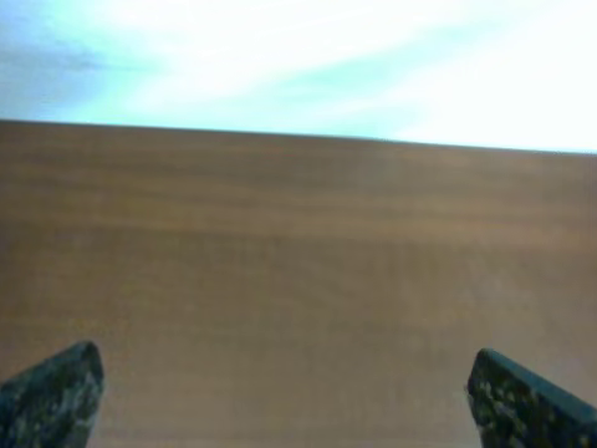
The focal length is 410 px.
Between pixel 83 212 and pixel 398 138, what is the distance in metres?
0.44

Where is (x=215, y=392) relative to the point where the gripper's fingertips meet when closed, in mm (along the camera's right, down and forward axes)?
(-93, 158, 363)

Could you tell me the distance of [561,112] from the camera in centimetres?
50.2

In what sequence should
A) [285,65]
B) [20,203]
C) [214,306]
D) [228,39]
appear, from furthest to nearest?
[20,203]
[214,306]
[285,65]
[228,39]

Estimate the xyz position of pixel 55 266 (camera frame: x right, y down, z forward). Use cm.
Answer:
(-30.7, 5.4, 50.3)

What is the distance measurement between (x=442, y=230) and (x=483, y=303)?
0.339 ft

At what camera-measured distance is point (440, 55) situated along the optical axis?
42.5 centimetres

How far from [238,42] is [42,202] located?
340mm

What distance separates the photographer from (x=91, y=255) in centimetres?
51.0

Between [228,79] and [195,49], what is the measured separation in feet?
0.18

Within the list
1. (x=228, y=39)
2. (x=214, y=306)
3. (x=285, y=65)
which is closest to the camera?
(x=228, y=39)

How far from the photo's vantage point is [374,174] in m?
0.56

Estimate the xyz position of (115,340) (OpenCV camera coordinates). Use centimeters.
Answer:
(-21.8, 13.8, 47.5)

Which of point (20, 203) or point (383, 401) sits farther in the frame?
point (20, 203)

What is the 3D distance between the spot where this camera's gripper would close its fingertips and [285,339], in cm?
40.0

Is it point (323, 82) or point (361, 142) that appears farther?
point (361, 142)

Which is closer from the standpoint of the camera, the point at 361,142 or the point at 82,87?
the point at 82,87

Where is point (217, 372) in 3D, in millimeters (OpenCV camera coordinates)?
(-94, 172, 466)

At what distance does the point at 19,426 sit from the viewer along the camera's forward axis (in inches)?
2.57

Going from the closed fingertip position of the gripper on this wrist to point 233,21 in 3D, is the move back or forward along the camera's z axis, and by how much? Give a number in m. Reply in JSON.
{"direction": "forward", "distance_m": 0.300}

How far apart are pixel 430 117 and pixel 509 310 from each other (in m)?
0.26

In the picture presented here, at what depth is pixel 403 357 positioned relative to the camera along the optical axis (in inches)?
18.82

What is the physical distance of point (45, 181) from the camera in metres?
0.54

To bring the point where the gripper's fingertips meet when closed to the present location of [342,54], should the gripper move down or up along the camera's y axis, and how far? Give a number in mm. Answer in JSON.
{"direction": "up", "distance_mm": 214}

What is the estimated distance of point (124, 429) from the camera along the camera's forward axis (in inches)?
17.39

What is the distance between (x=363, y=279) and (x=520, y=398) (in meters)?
0.43

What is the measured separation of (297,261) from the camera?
0.52m
